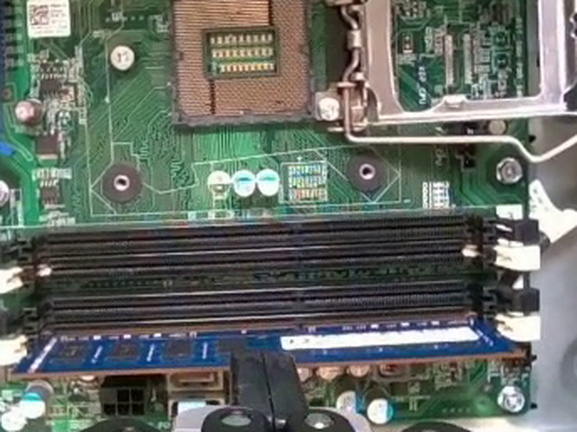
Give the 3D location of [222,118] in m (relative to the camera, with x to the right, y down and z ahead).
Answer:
(-0.020, -0.030, 0.199)

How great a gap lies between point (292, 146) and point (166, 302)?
61mm

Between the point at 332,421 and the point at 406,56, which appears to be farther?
the point at 406,56

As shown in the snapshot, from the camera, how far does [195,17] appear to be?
0.19m

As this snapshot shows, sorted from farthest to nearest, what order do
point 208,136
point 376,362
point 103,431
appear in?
point 208,136, point 376,362, point 103,431

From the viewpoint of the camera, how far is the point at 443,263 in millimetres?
209

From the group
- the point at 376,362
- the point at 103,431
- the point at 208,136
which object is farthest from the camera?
the point at 208,136

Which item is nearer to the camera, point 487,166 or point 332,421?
point 332,421

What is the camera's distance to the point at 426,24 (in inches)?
7.97

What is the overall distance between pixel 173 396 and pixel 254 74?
0.10 metres

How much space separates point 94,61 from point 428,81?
10.2cm

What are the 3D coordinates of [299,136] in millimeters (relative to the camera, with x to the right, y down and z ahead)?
(3, -25, 204)

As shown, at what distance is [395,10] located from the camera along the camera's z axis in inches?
7.92

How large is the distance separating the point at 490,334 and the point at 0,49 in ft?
0.54

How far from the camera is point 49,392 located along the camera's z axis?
0.21 m

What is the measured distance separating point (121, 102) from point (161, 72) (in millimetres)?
15

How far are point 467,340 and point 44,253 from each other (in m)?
0.12

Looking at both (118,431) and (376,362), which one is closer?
(118,431)

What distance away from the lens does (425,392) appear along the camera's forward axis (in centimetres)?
22.0

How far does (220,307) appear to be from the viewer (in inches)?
8.03

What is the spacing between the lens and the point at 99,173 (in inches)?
7.86

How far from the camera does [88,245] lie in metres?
0.20

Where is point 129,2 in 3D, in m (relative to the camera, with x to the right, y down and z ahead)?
(-0.048, -0.065, 0.193)
